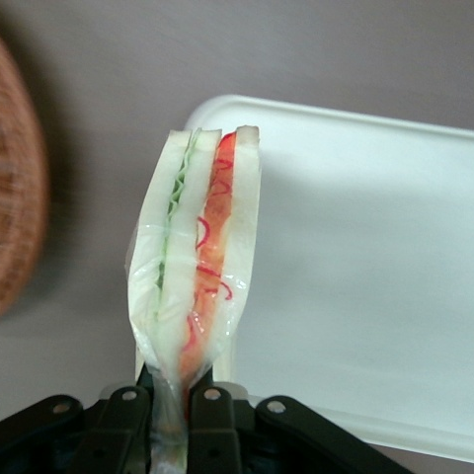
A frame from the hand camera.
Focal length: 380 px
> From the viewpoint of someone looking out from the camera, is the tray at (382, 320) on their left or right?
Right
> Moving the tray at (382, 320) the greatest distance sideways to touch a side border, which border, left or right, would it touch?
Left
